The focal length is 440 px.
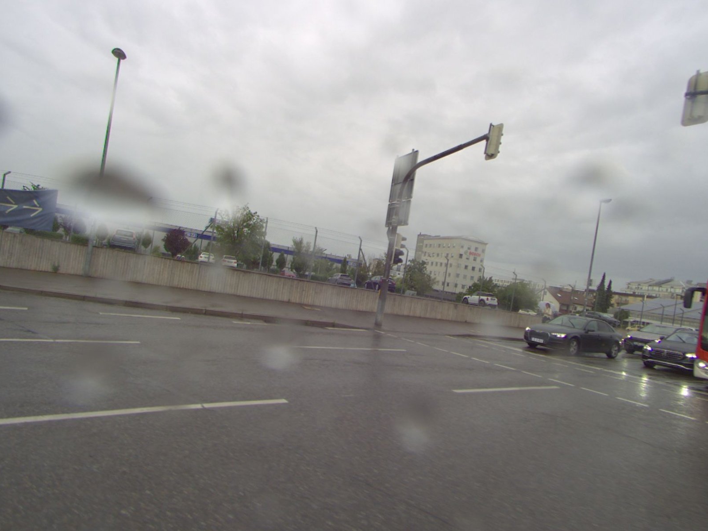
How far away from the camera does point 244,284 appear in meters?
16.7

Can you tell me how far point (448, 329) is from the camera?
57.9 ft

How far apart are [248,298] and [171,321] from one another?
6.38 metres

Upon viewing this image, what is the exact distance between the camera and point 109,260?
640 inches

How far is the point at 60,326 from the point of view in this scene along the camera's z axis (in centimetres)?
770

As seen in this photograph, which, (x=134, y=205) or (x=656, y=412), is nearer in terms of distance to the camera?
(x=656, y=412)

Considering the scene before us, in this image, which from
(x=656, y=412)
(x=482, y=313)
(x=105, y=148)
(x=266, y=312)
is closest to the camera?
(x=656, y=412)

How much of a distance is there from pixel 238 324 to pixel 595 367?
10.4m

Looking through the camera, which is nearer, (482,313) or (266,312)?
(266,312)

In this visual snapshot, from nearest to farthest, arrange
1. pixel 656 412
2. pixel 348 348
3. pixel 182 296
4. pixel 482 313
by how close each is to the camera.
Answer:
pixel 656 412, pixel 348 348, pixel 182 296, pixel 482 313

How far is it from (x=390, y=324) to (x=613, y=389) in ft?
27.7

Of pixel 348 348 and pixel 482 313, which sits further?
pixel 482 313

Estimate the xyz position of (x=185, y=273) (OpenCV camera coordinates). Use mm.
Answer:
(-6302, 279, 16476)

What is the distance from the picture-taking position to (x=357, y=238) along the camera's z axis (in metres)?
18.5

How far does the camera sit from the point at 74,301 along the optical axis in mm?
11226

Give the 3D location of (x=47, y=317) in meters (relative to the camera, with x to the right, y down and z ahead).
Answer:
(-5.86, 0.96, 8.42)

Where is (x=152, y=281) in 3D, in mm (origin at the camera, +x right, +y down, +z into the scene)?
(-7489, 584, 16360)

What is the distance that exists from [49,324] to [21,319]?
0.59m

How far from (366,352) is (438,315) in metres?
11.9

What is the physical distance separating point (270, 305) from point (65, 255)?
7.76m

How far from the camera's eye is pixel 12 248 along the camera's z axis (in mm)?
15981

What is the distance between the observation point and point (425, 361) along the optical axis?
30.4ft

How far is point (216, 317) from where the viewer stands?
40.1 ft
